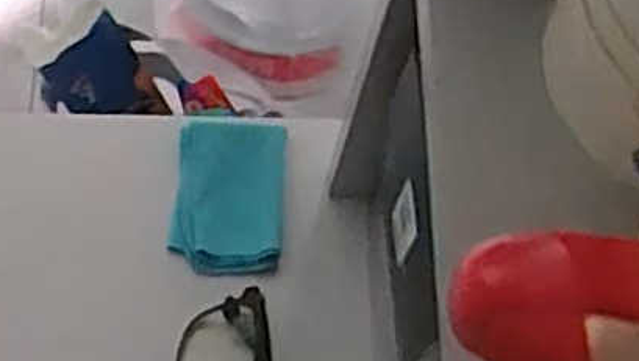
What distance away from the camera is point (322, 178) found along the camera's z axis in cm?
44.5

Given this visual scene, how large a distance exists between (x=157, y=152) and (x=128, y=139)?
15 millimetres

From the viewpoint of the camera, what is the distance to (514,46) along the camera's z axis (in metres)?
0.295

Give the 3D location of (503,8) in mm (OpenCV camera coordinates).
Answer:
(52, -49, 291)

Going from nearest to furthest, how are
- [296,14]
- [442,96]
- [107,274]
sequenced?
[442,96]
[107,274]
[296,14]

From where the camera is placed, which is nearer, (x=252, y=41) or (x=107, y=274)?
(x=107, y=274)

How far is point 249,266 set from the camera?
1.382 feet

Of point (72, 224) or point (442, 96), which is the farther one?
point (72, 224)

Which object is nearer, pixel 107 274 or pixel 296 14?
pixel 107 274

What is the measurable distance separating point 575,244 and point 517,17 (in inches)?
5.15

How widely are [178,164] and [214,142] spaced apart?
0.065ft

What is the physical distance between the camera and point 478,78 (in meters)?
0.302

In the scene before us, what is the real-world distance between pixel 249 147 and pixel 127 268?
79 millimetres

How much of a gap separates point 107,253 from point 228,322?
6.7 centimetres

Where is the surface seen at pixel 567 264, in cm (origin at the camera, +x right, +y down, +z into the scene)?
(4.3, 1.5, 17.5)

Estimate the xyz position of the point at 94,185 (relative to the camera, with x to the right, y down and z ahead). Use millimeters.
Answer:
(-104, 2, 438)

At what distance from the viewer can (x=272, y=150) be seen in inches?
17.55

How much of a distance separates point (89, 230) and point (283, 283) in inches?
3.66

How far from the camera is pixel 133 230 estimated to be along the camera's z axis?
43.6cm

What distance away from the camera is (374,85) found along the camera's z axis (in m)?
0.341

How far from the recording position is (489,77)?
301 mm

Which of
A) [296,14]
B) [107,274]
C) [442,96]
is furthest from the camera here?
[296,14]

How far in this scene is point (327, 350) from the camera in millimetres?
415
